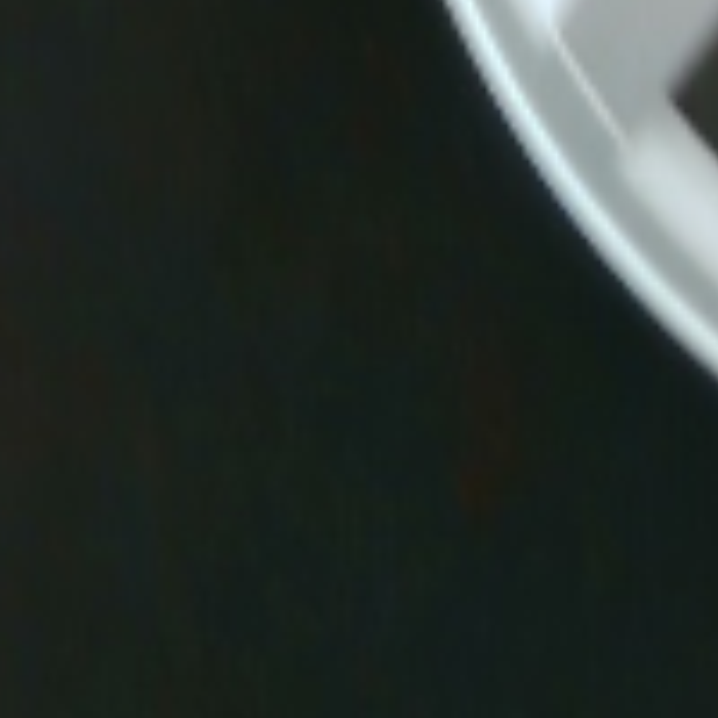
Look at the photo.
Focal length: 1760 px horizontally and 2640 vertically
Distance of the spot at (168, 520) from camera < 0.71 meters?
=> yep
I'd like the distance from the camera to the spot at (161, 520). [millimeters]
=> 312 millimeters
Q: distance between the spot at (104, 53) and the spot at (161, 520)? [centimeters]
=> 5.8 centimeters
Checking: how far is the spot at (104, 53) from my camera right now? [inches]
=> 12.7 inches
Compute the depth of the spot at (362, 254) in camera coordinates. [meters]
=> 0.325 meters
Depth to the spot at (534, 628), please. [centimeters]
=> 31.9 centimeters
